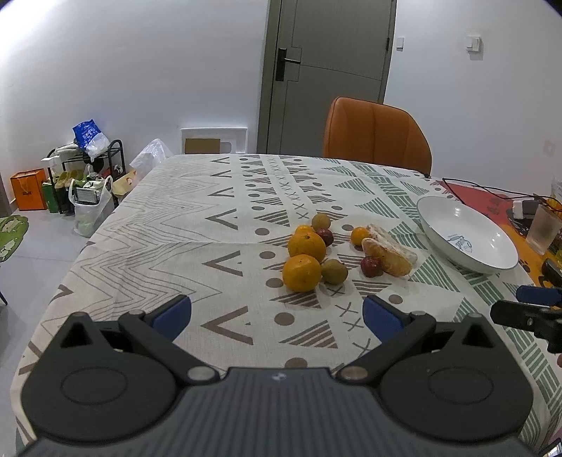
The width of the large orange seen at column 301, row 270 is four centimetres.
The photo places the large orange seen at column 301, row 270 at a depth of twenty-five centimetres.
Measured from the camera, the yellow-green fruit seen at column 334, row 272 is twenty-seven centimetres away.
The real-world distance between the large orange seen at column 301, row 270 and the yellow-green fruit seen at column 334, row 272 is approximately four centimetres.
